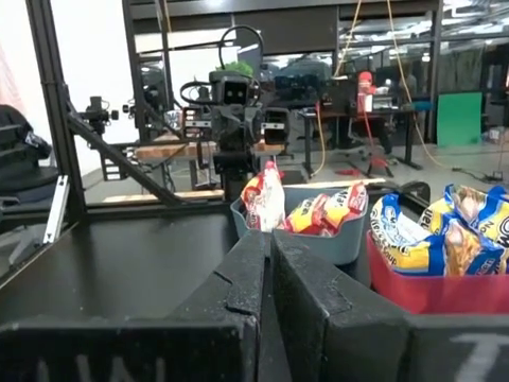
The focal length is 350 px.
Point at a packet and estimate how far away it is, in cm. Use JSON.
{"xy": [346, 203], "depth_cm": 50.1}
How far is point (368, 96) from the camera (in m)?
3.824
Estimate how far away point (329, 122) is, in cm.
411.8
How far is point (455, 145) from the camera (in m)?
4.459
